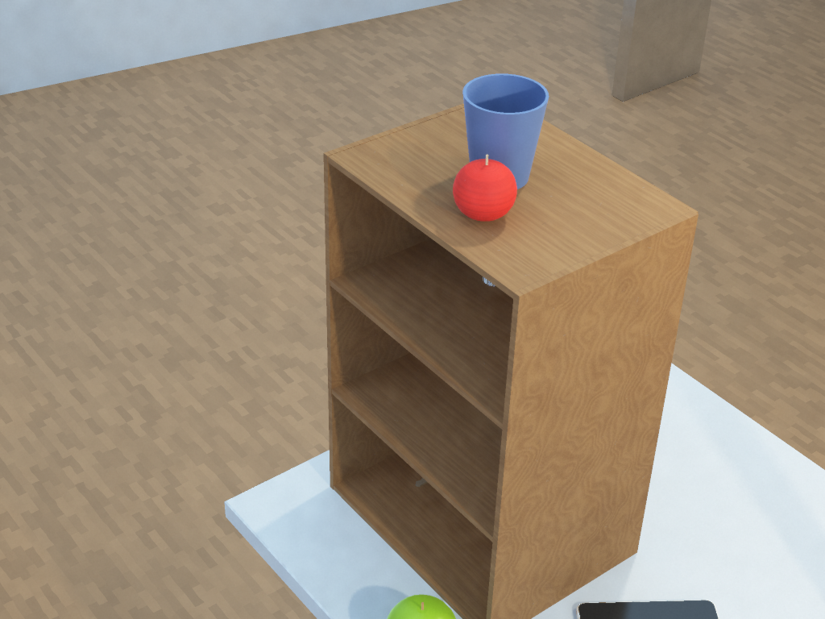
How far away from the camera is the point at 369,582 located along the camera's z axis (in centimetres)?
152.6

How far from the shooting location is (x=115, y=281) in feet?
10.196

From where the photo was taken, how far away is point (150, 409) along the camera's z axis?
9.028ft

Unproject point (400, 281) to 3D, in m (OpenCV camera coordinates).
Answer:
(-0.014, -0.030, 1.453)

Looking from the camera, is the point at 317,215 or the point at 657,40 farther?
the point at 657,40

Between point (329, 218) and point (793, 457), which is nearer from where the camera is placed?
point (329, 218)

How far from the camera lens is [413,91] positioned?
3896 millimetres

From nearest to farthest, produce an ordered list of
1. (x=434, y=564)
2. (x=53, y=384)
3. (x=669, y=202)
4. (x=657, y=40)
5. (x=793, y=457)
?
(x=669, y=202), (x=434, y=564), (x=793, y=457), (x=53, y=384), (x=657, y=40)

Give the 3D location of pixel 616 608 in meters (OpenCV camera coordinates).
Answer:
(0.229, 0.335, 1.493)

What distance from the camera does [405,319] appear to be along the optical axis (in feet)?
4.589

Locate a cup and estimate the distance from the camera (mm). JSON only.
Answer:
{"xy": [505, 129], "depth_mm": 1258}

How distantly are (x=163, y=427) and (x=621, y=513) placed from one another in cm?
142.0

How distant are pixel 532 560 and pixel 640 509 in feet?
0.555

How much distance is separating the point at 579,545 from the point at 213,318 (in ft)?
5.492

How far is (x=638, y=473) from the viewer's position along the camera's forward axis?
58.07 inches

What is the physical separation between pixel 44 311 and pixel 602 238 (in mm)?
2031

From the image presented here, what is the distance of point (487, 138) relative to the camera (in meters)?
1.271

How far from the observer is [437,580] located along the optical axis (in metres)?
1.520
